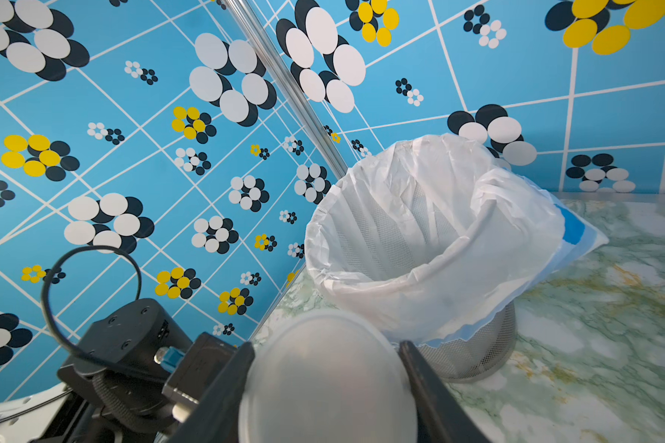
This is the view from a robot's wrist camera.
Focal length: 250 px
> How far do the fingertips need to slide left or right to match up with the white bag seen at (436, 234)?
19.8 cm to the right
> What is the projected distance from the fingertips to the white bag along the approach direction?
31.1 cm
